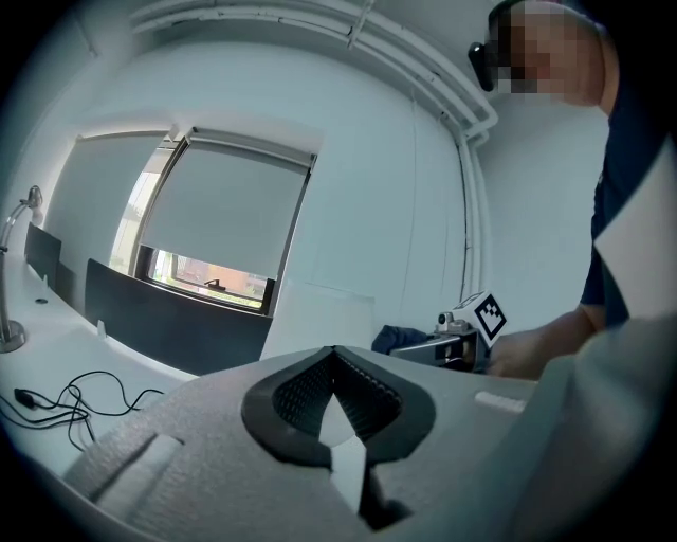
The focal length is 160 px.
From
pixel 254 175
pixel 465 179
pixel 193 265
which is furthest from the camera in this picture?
pixel 465 179

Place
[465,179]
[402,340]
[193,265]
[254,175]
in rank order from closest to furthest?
[402,340], [254,175], [193,265], [465,179]

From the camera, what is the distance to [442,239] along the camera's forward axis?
2.700 ft

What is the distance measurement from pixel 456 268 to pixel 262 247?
1105 millimetres

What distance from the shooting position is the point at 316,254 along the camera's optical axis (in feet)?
1.820

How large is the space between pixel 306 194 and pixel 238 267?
42.5 cm

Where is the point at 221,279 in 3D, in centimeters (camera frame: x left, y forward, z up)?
(75.4, 90.3, -6.6)

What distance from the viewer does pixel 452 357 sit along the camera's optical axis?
175 millimetres

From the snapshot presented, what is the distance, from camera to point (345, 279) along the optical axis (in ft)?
1.950

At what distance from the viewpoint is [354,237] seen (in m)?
0.613

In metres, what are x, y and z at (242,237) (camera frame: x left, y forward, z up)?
(0.424, 0.644, 0.144)

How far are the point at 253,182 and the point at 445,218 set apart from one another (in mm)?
1091

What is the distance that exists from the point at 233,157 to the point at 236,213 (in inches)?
12.62

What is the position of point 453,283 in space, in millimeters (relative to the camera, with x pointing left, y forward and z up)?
(-707, 854, -82)

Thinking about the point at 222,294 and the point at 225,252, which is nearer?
the point at 225,252

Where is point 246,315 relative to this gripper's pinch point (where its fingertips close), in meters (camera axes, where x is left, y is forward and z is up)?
(0.260, 0.290, -0.075)

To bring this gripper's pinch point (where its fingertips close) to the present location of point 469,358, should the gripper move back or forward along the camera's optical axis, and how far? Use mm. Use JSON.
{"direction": "forward", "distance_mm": 60}

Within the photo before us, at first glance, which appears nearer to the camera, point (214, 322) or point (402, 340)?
point (402, 340)

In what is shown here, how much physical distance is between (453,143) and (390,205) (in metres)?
1.188

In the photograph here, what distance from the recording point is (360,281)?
2.023 ft

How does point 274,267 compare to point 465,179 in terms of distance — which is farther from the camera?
point 465,179

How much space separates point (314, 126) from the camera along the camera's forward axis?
1.857ft

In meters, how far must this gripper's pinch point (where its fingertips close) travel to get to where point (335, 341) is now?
0.049

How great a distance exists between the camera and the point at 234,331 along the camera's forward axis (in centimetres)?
38.5

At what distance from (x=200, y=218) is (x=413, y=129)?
1.354 m

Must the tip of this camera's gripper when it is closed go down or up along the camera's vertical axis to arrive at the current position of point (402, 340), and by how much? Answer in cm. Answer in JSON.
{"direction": "down", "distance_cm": 4.8}

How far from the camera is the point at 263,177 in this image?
2.224ft
